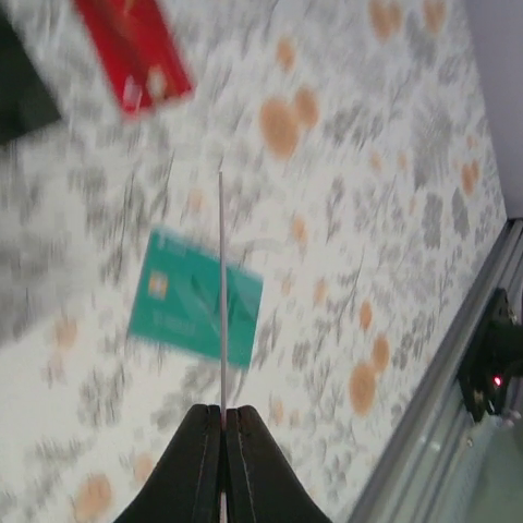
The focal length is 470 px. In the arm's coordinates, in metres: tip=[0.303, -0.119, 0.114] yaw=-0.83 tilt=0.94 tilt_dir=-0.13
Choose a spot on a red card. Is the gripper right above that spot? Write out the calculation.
Red card: pixel (131, 37)
Where the gripper would land: (7, 380)
Gap right in the picture ≈ 0.052 m
Gap up in the picture ≈ 0.156 m
Picture right, in the arm's axes = (cos(yaw), sin(yaw)) = (cos(-0.83), sin(-0.83)) = (0.675, -0.738)
Picture up, in the arm's axes = (-sin(yaw), cos(yaw)) = (0.738, 0.675)
Move = gap right × picture right + gap up × picture up = 0.052 × (0.675, -0.738) + 0.156 × (0.738, 0.675) = (0.150, 0.067) m
New position = tip + move = (0.303, -0.119) + (0.150, 0.067) = (0.453, -0.052) m
Length of the move = √(0.150² + 0.067²) = 0.164 m
Lined up (within 0.02 m)? 0.164 ≥ 0.02, so no
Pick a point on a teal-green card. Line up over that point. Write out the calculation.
Teal-green card: pixel (177, 304)
Where the gripper would land: (7, 380)
Gap right in the picture ≈ 0.082 m
Gap up in the picture ≈ 0.028 m
Picture right, in the arm's axes = (cos(yaw), sin(yaw)) = (cos(-0.83), sin(-0.83)) = (0.675, -0.738)
Picture up, in the arm's axes = (-sin(yaw), cos(yaw)) = (0.738, 0.675)
Move = gap right × picture right + gap up × picture up = 0.082 × (0.675, -0.738) + 0.028 × (0.738, 0.675) = (0.076, -0.042) m
New position = tip + move = (0.303, -0.119) + (0.076, -0.042) = (0.379, -0.161) m
Length of the move = √(0.076² + (-0.042)²) = 0.087 m
Lined up to begin with (within 0.02 m)? 0.087 ≥ 0.02, so no
